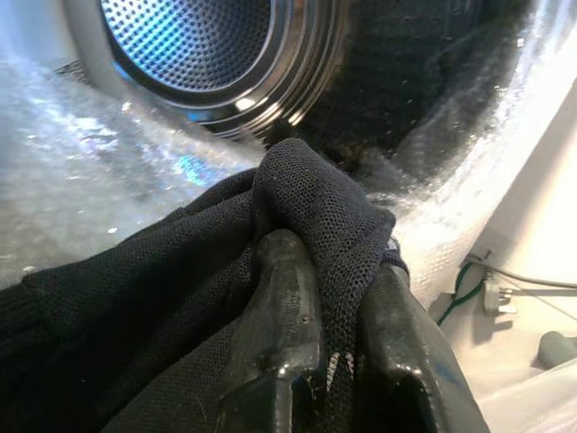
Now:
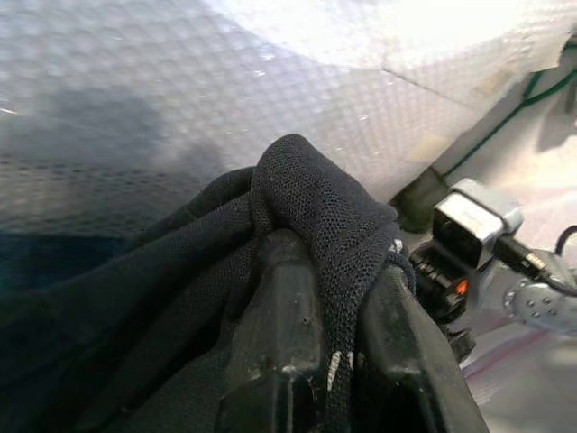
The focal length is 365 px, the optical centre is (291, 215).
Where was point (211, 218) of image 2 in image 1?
on the gripper
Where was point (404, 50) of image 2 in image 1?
hidden
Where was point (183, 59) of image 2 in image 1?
hidden
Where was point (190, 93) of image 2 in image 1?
hidden
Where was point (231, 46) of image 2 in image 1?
hidden
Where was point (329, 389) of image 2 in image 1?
on the gripper
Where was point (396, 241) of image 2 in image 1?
on the gripper
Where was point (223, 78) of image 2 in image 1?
hidden
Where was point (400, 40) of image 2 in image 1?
hidden
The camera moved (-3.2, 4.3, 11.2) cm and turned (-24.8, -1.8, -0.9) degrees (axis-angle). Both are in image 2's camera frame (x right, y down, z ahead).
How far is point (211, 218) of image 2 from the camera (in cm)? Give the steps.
In image 1: it moves with the camera, so can't triangulate
Depth ≈ 10.6 cm
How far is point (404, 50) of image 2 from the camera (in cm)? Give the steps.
In image 1: hidden, so can't triangulate
Depth ≈ 23.2 cm
